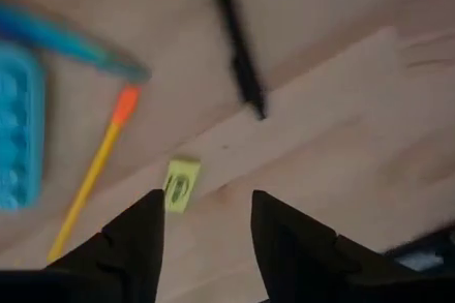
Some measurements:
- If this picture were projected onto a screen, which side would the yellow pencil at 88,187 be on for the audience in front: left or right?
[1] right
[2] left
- 2
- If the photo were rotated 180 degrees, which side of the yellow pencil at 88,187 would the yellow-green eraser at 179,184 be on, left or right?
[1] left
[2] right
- 1
